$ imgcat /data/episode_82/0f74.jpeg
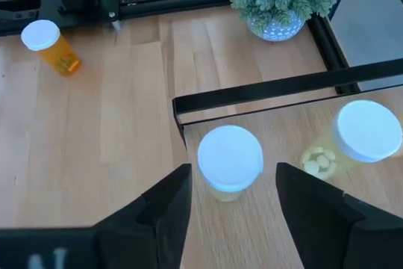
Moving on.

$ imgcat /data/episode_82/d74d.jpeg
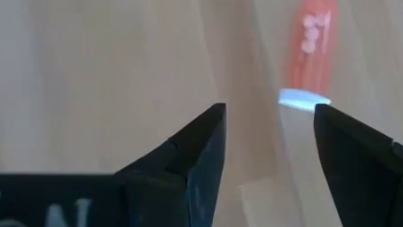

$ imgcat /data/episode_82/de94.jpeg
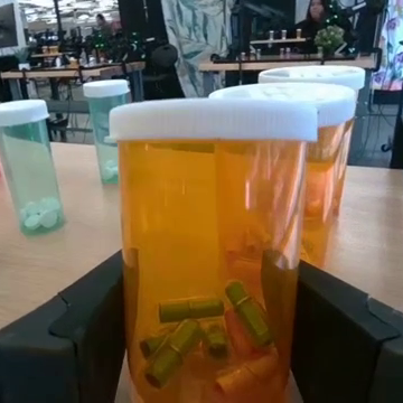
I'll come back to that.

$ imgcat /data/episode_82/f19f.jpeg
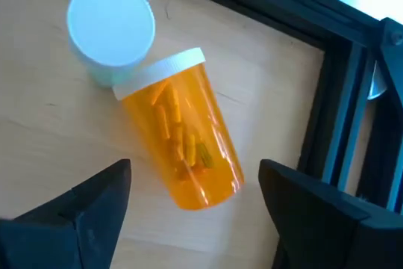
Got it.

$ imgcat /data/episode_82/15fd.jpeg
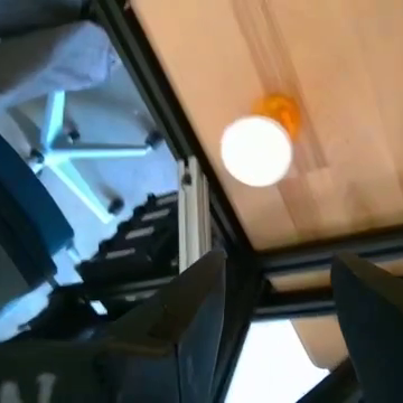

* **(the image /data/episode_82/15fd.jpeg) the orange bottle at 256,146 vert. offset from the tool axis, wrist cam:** Up 0.4 in
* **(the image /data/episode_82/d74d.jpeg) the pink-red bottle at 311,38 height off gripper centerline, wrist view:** Up 0.5 in
